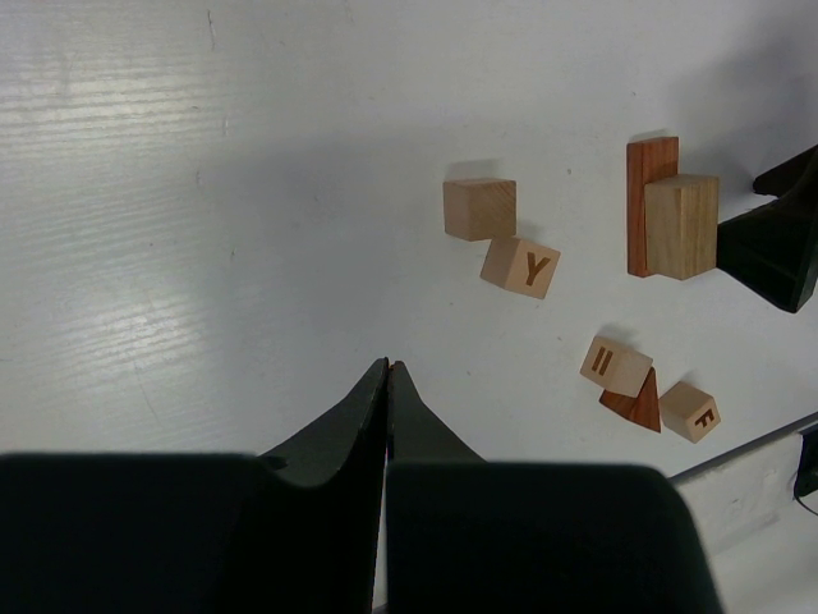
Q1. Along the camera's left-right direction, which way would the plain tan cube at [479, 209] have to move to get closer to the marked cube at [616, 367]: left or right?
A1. Right.

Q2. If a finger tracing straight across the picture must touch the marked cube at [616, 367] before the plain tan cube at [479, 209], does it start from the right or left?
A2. Right.

